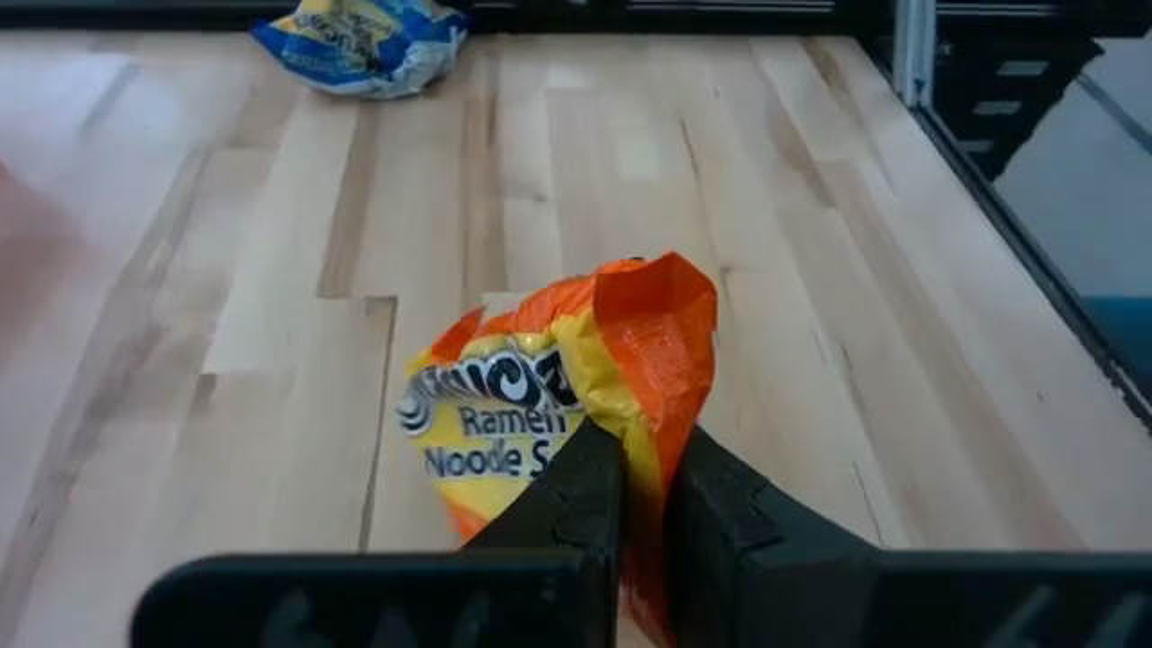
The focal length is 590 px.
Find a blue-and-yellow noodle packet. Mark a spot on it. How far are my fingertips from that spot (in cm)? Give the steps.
Where the fingertips would meet: pixel (634, 431), depth ≈ 11.0 cm
Blue-and-yellow noodle packet: pixel (366, 47), depth ≈ 41.0 cm
Forward = object depth − fingertip depth = 41.0 − 11.0 = 30.0 cm
Right of the fingertips ≈ -16.2 cm
Down from the fingertips ≈ -21.9 cm
Straight-line distance = √(forward² + right² + down²) = √(30.0² + (-16.2)² + (-21.9)²) = 40.5 cm
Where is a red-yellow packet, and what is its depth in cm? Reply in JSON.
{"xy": [598, 351], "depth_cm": 9.7}
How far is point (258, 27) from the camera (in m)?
0.378
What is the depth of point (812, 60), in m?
0.485
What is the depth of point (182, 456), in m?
0.249
